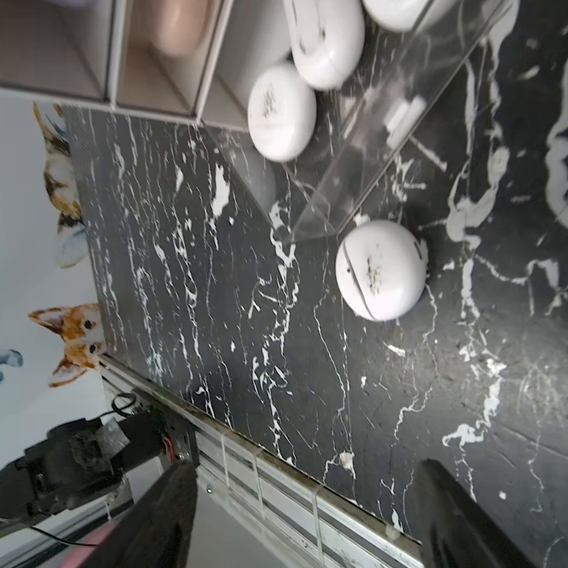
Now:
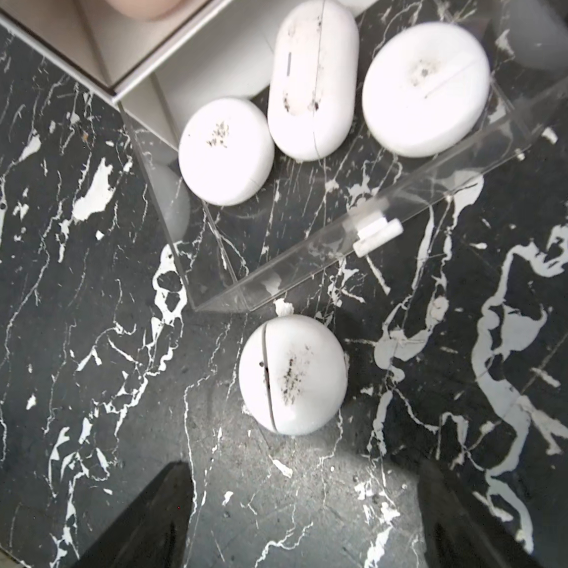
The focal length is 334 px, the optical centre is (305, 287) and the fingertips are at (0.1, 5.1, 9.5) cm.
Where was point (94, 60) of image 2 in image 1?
[179, 100]
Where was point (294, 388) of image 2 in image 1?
[376, 280]
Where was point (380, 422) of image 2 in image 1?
[468, 290]
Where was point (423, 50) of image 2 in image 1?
out of view
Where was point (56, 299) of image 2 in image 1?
[223, 275]
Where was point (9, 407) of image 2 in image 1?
[223, 353]
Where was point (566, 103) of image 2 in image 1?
out of view
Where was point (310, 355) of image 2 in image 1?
[381, 249]
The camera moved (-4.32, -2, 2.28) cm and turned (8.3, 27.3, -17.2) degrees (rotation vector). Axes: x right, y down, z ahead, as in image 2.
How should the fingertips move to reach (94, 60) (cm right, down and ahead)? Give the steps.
Match in image 1: (179, 100)
Lens distortion: small, but non-square pixels can throw off triangulation
Depth ~ 13.6 cm
Right of the camera ~ -8.6 cm
Down from the camera ~ -8.6 cm
From the fingertips = (right, down, depth) - fingertips = (-8.6, -8.6, 13.6) - (0.1, 5.1, 9.5) = (-8.7, -13.7, 4.1) cm
Between the fingers? no
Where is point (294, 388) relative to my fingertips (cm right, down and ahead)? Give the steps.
Match in image 1: (376, 280)
Lens distortion: small
Without the rotation = (376, 280) rotated by (-8.3, -27.3, 17.2) degrees = (207, 326)
Disparity in x = 207 - 294 = -87 px
Pixels from centre = 207 - 305 = -98 px
Depth = (focal length * move right - pixels from centre * move ahead) / disparity = (334 * (-4.32) - (-98) * 2.28) / (-87) = (-1442.88 - (-223.44)) / (-87) = -1219.44 / (-87) = 14.0 cm
Right of the camera ~ -0.5 cm
Down from the camera ~ 4.0 cm
From the fingertips = (right, down, depth) - fingertips = (-0.5, 4.0, 14.0) - (0.1, 5.1, 9.5) = (-0.6, -1.1, 4.5) cm
Between the fingers? no
